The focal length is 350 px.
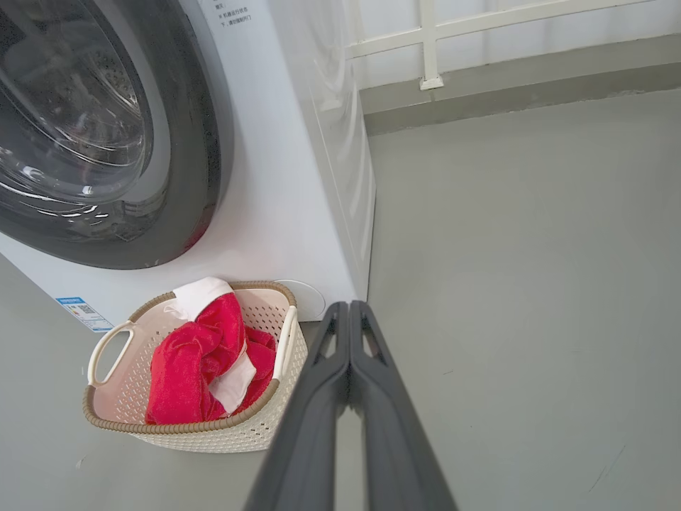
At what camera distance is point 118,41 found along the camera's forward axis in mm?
304

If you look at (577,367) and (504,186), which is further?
(504,186)

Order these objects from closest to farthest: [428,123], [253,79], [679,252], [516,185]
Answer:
1. [253,79]
2. [679,252]
3. [516,185]
4. [428,123]

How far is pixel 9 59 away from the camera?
395mm

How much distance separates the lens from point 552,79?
99.0cm

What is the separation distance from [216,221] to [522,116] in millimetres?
949

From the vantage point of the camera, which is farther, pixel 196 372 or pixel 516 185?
pixel 516 185

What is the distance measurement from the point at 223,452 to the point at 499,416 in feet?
1.239

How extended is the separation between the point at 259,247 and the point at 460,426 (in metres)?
0.362

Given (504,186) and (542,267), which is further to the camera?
(504,186)

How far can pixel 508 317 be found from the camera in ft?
1.803

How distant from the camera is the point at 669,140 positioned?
0.770m

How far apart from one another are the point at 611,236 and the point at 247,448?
0.691 metres

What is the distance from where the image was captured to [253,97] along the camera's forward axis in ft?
1.169

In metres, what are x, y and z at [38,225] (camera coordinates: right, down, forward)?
(-0.430, -0.043, 0.478)

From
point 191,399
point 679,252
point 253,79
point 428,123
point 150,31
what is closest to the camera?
point 150,31

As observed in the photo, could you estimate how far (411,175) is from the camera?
91.9 centimetres

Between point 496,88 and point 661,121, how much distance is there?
1.365ft

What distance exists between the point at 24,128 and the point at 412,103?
957mm

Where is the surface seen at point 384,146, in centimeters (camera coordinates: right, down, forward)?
(13.4, -33.8, 108.0)

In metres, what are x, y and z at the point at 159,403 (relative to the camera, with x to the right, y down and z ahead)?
(-0.240, 0.196, 0.454)

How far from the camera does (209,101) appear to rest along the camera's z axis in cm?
32.6

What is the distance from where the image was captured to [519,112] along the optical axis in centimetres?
103.2
